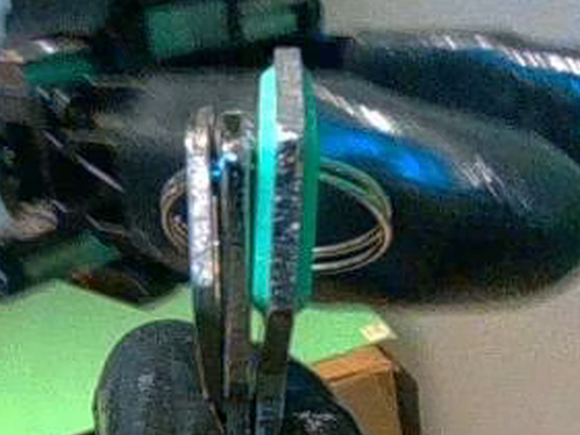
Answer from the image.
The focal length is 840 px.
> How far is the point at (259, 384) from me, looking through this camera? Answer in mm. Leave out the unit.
72
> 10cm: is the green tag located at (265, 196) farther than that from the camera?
no
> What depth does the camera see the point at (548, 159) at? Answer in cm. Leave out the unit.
8.9
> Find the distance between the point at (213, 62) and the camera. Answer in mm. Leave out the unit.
154
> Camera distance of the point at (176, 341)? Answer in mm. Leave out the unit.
84
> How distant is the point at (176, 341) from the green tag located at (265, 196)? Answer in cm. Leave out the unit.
2.6
